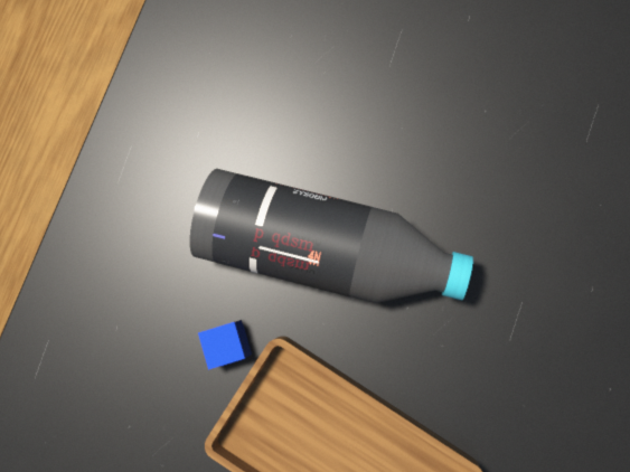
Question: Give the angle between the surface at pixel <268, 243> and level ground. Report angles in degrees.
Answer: around 19 degrees

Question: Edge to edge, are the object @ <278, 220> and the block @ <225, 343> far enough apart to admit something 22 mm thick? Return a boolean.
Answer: true

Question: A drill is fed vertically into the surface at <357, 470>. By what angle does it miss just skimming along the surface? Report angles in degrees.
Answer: around 90 degrees

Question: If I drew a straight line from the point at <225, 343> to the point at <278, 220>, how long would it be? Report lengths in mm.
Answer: around 97 mm

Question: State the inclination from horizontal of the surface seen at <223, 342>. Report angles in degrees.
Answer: around 0 degrees

